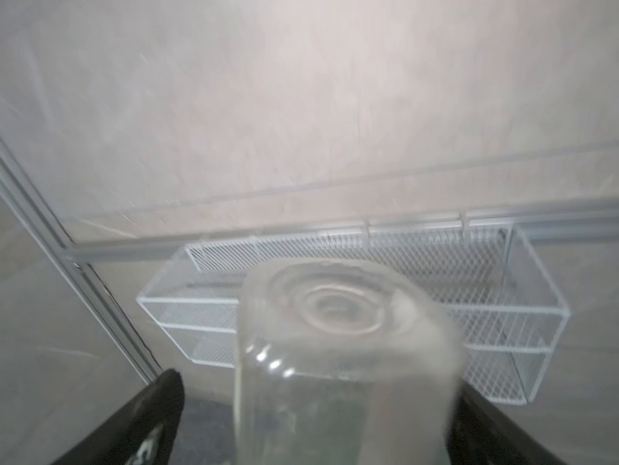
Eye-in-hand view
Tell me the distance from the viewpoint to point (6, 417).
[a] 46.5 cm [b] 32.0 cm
a
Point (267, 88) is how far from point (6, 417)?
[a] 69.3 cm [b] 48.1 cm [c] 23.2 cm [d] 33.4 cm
a
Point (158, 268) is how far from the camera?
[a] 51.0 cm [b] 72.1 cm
a
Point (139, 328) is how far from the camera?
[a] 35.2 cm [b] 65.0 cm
b
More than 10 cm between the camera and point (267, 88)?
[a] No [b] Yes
b
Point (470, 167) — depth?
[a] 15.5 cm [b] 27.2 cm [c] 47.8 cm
b
